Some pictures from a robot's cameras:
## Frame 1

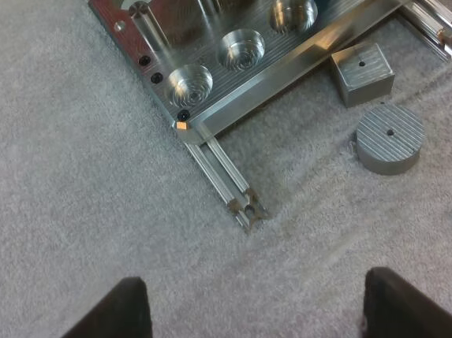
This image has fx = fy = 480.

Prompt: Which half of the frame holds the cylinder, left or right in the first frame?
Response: left

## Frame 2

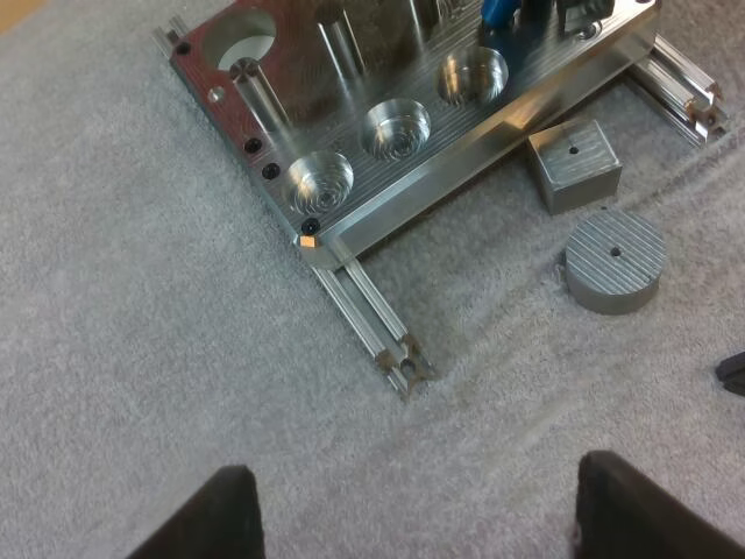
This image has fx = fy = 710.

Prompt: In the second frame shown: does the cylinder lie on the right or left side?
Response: left

